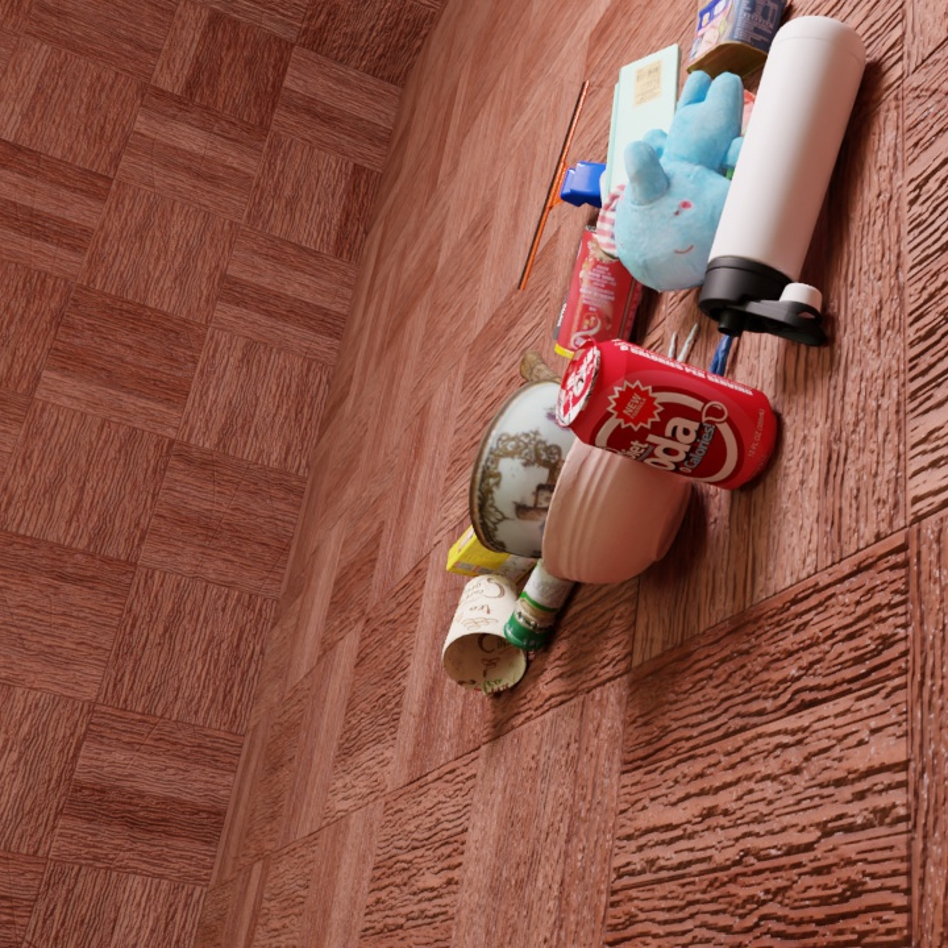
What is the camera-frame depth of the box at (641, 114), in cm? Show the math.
Edges: (677, 44), (604, 201)
Physical span across the view ≈ 16.6 cm
Span in pixels = √((677 − 604)² + (201 − 44)²) = 173 px
Focal length ≈ 1210 px
Distance from the camera = focal length × physical span ÷ span in pixels = 1210 × 16.6 ÷ 173 = 116.1 cm
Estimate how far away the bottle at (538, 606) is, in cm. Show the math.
Edges: (554, 576), (517, 647)
Physical span across the view ≈ 7.4 cm
Span in pixels = √((554 − 517)² + (647 − 576)²) = 80 px
Distance from the camera = focal length × physical span ÷ span in pixels = 1210 × 7.4 ÷ 80 = 111.9 cm
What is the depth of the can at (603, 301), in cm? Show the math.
Edges: (591, 230), (557, 355)
Physical span across the view ≈ 12.2 cm
Span in pixels = √((591 − 557)² + (355 − 230)²) = 130 px
Distance from the camera = focal length × physical span ÷ span in pixels = 1210 × 12.2 ÷ 130 = 113.6 cm
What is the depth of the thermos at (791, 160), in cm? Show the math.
Edges: (803, 16), (760, 332)
Physical span across the view ≈ 22.3 cm
Span in pixels = √((803 − 760)² + (332 − 16)²) = 319 px
Distance from the camera = focal length × physical span ÷ span in pixels = 1210 × 22.3 ÷ 319 = 84.6 cm
